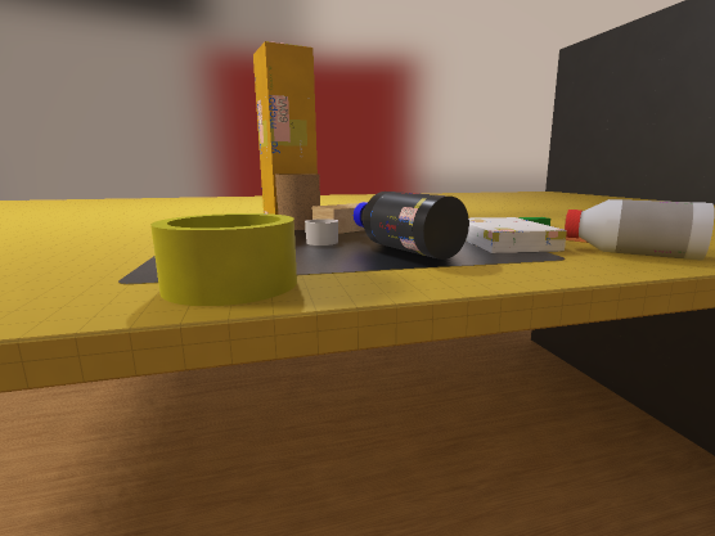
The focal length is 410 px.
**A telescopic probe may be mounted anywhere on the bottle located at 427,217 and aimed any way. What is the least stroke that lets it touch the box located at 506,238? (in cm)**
2.9 cm

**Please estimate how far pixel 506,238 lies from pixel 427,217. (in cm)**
9.9 cm

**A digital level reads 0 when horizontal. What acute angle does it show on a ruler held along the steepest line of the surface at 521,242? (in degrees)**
90°

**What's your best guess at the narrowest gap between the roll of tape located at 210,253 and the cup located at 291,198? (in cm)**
22.6 cm

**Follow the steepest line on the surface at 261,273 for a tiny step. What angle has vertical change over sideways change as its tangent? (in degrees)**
90°

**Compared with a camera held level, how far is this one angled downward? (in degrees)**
14°

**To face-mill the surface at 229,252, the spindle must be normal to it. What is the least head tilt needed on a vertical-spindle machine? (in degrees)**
90°

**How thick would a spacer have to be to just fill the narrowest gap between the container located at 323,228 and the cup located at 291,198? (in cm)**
8.6 cm

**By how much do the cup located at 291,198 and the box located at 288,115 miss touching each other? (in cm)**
0.9 cm

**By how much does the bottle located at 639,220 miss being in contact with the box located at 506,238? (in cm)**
0.5 cm

